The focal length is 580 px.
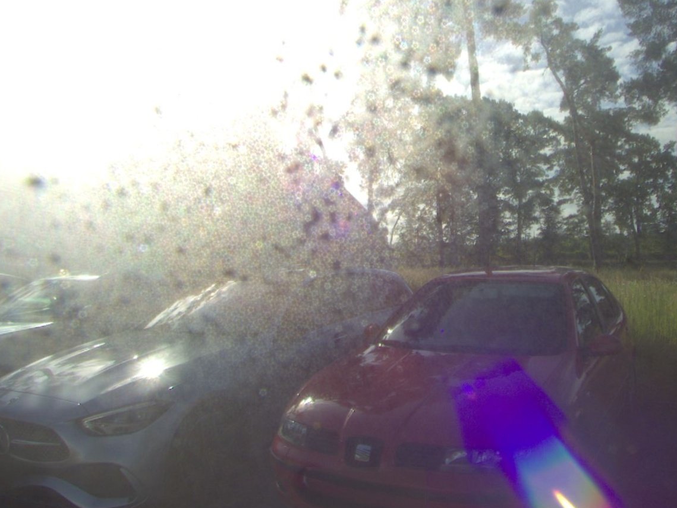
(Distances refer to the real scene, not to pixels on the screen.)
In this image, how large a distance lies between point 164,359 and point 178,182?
23530mm

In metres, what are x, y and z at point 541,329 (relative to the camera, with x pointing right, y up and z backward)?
(1.66, -0.60, -4.63)

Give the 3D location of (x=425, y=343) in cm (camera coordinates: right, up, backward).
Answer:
(61, -60, -400)

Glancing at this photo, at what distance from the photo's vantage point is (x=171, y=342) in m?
4.50

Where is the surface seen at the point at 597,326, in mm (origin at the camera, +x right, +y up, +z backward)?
(1849, -497, -4012)

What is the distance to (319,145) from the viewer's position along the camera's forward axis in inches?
522

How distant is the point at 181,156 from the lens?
26.8 metres

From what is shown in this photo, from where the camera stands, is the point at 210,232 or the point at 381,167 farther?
the point at 210,232

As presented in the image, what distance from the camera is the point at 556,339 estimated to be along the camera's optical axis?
14.8 feet

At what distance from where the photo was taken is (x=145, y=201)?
27.7 metres

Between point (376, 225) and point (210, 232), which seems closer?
point (210, 232)

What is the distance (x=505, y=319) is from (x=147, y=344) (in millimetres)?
3216

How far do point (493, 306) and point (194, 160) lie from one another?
86.3 feet

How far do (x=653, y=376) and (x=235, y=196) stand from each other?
803 cm

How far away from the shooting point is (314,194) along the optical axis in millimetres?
15590

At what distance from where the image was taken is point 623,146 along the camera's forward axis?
50.8 m

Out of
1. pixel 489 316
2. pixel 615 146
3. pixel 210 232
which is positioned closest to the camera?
pixel 489 316

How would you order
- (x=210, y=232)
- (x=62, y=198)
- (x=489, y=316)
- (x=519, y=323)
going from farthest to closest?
(x=62, y=198), (x=210, y=232), (x=519, y=323), (x=489, y=316)

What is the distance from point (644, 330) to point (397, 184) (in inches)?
2028

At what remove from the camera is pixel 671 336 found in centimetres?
697

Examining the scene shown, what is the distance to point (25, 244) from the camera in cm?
5773

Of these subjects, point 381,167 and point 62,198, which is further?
point 62,198

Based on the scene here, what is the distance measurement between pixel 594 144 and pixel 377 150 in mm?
39931
